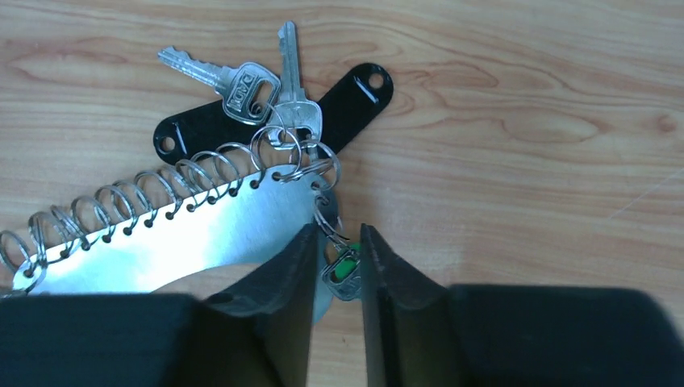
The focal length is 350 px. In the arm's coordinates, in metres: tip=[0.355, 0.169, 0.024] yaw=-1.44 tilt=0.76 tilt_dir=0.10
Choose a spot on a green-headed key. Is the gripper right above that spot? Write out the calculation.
Green-headed key: pixel (345, 263)
Where the gripper would land: (325, 229)
Gap right in the image ≈ 0.009 m
Gap up in the image ≈ -0.016 m
Image right, in the arm's axes = (cos(yaw), sin(yaw)) = (cos(-1.44), sin(-1.44)) = (0.130, -0.991)
Image up, in the arm's axes = (-sin(yaw), cos(yaw)) = (0.991, 0.130)
Move = gap right × image right + gap up × image up = 0.009 × (0.130, -0.991) + (-0.016) × (0.991, 0.130) = (-0.015, -0.011) m
New position = tip + move = (0.355, 0.169) + (-0.015, -0.011) = (0.340, 0.158) m
Distance to move = √((-0.015)² + (-0.011)²) = 0.019 m
Lined up (within 0.02 m)? 0.019 < 0.02, so yes
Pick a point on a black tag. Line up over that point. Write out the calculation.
Black tag: pixel (351, 93)
Where the gripper would land: (325, 229)
Gap right in the image ≈ 0.012 m
Gap up in the image ≈ 0.059 m
Image right, in the arm's axes = (cos(yaw), sin(yaw)) = (cos(-1.44), sin(-1.44)) = (0.130, -0.991)
Image up, in the arm's axes = (-sin(yaw), cos(yaw)) = (0.991, 0.130)
Move = gap right × image right + gap up × image up = 0.012 × (0.130, -0.991) + 0.059 × (0.991, 0.130) = (0.060, -0.004) m
New position = tip + move = (0.355, 0.169) + (0.060, -0.004) = (0.415, 0.165) m
Distance to move = √(0.060² + (-0.004)²) = 0.060 m
Lined up to begin with (within 0.02 m)? 0.060 ≥ 0.02, so no
